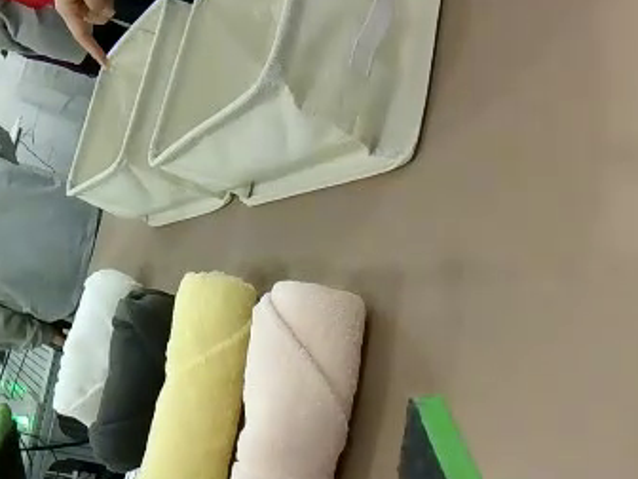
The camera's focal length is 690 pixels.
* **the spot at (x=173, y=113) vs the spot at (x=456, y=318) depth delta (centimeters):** 26.6
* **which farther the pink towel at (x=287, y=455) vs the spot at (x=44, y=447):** spot at (x=44, y=447)
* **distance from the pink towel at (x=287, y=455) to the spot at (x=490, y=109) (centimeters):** 26.9
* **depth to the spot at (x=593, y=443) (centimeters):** 31.9
